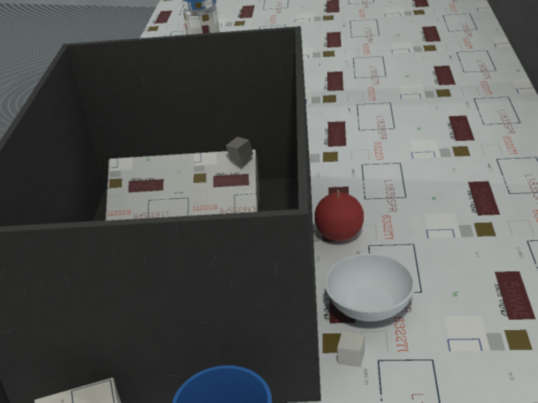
range to the block at pixel (x=351, y=349) = 71.6 cm
straight-line distance the box at pixel (x=181, y=185) to the cube at pixel (x=239, y=149) = 8.8 cm
distance from camera to pixel (x=176, y=290) = 62.0 cm
distance from camera to the bowl at pixel (x=370, y=286) = 81.7 cm
the cube at pixel (x=239, y=149) depth = 89.2 cm
shallower of the box at pixel (x=181, y=185) and pixel (x=436, y=76) = The box at pixel (x=181, y=185)
pixel (x=227, y=105) camera depth = 95.7 cm
dist the bowl at pixel (x=370, y=286) to pixel (x=239, y=334) = 22.0 cm
